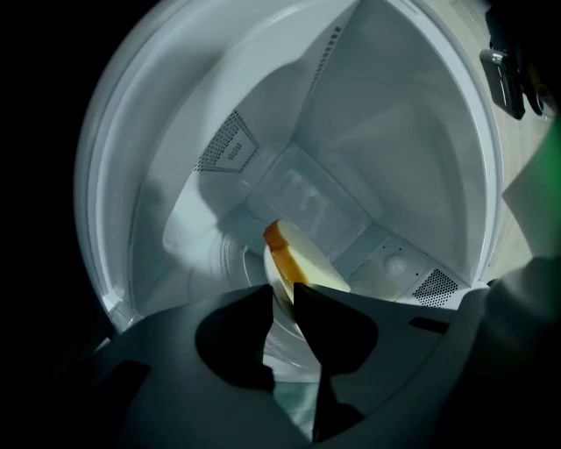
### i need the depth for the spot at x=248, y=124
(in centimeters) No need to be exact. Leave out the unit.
10

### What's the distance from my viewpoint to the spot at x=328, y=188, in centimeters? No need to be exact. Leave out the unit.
28

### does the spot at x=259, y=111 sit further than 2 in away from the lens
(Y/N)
Y

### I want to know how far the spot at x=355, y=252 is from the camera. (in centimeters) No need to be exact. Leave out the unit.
29

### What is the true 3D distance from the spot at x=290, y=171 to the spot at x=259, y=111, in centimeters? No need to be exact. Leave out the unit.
17

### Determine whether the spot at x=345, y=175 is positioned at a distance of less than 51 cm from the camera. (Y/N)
Y

